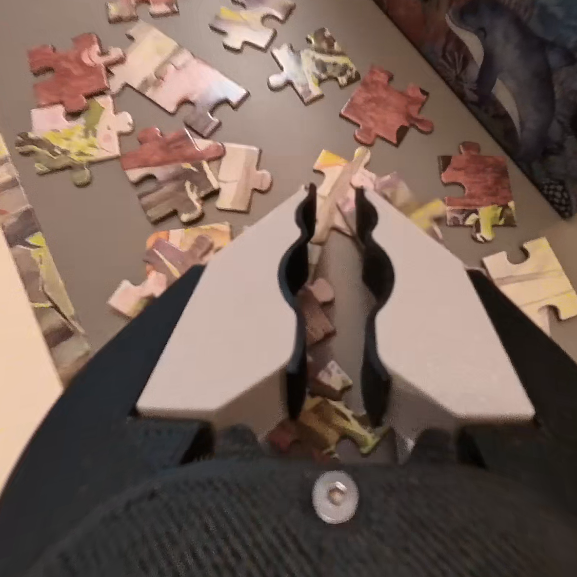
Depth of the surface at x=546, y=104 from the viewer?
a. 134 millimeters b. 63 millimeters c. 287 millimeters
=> a.
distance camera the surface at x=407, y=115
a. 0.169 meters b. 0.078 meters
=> a.
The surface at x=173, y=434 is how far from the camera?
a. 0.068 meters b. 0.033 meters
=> a.
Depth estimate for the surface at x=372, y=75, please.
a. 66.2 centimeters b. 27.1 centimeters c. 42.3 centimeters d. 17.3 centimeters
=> d.
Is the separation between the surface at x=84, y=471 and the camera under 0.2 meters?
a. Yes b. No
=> a.
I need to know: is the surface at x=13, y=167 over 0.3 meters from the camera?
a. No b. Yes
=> a.
